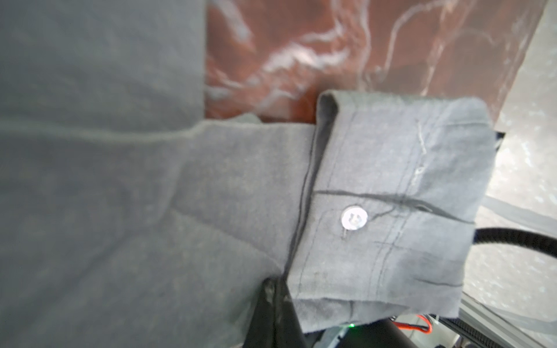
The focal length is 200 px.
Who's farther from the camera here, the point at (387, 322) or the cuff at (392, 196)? the point at (387, 322)
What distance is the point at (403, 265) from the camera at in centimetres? 9.3 cm
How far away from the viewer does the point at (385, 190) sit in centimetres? 8.1 cm
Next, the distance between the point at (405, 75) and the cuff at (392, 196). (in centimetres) 6.0 cm
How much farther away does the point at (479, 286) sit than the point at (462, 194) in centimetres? 25.9 cm
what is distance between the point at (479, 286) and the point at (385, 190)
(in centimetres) 45.5 cm
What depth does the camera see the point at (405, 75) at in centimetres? 9.8 cm
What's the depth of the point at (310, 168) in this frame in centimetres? 7.5 cm
